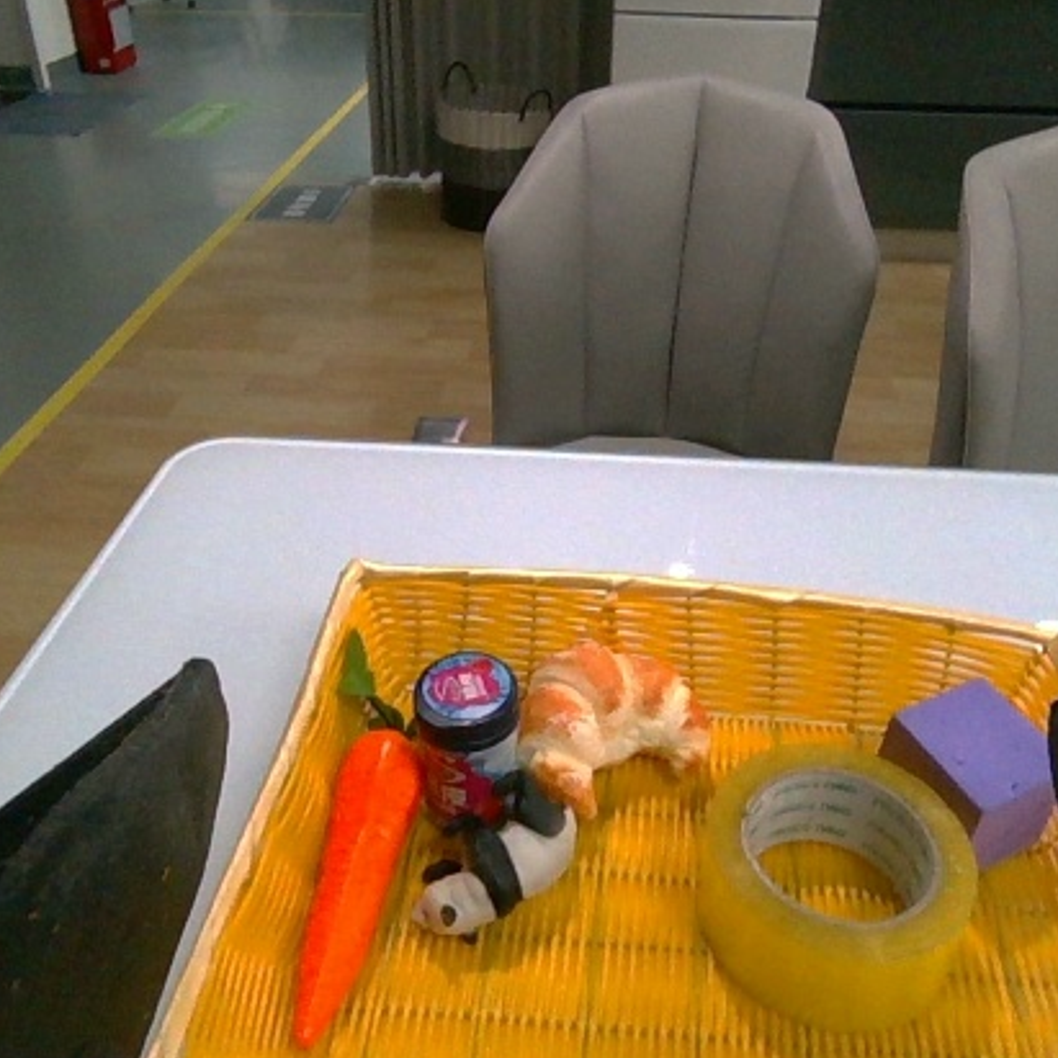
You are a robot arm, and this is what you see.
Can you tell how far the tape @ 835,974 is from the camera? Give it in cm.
38.7 cm
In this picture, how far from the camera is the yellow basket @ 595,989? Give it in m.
0.419 m
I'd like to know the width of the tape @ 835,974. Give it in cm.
10.3 cm
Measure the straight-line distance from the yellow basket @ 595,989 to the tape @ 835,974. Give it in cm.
9.7 cm
